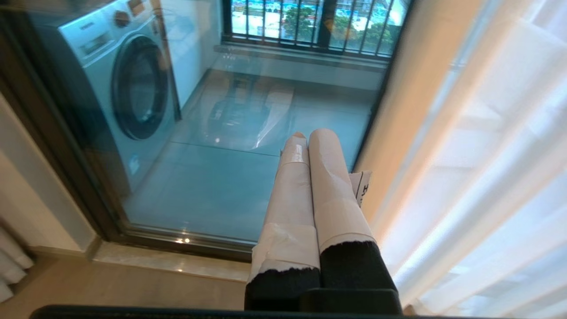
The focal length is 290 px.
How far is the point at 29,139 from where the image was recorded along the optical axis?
0.814 meters

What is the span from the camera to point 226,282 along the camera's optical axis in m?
1.154

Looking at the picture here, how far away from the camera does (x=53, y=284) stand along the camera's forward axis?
44.18 inches

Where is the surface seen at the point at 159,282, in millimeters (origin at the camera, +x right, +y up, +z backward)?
(-512, -485, -1140)

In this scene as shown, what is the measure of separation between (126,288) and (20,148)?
640mm

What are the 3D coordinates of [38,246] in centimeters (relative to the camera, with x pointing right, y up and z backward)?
(-98.9, -33.9, -112.4)

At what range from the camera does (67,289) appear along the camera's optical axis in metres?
1.105

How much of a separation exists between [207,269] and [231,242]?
15.6cm

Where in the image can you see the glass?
(212, 177)

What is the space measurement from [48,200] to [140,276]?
17.68 inches

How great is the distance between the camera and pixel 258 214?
1.020 metres

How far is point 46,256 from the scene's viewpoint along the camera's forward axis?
116.8 centimetres

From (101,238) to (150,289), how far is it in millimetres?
327

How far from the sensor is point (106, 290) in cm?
110.8

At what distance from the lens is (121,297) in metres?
1.097
